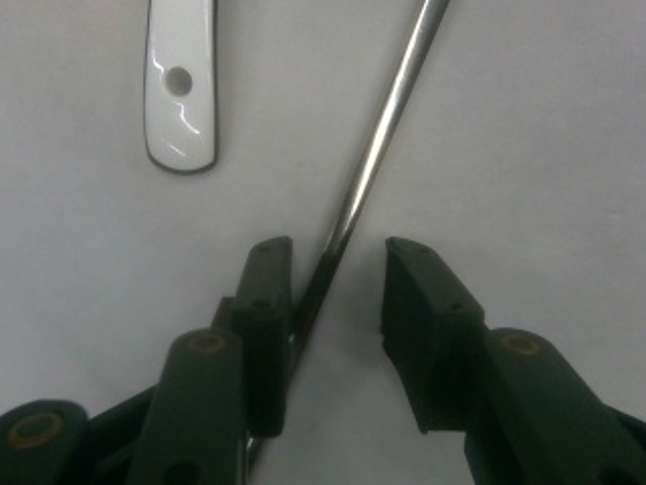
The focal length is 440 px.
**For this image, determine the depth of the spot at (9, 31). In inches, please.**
4.1 inches

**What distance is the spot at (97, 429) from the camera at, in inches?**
2.2 inches

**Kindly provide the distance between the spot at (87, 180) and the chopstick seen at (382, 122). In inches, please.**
2.9 inches

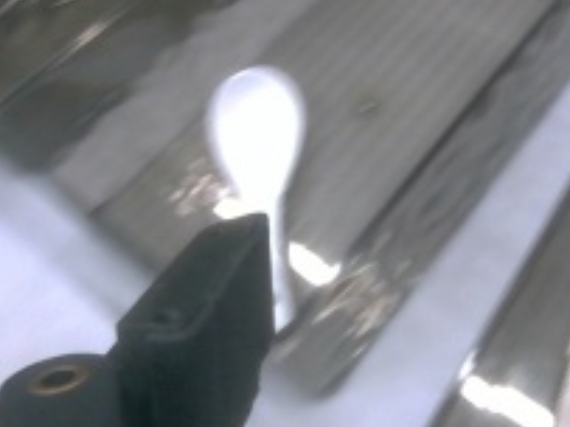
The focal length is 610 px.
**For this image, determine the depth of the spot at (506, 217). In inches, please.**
10.2 inches

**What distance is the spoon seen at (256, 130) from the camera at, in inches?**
11.4 inches

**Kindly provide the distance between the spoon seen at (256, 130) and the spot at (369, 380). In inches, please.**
4.9 inches

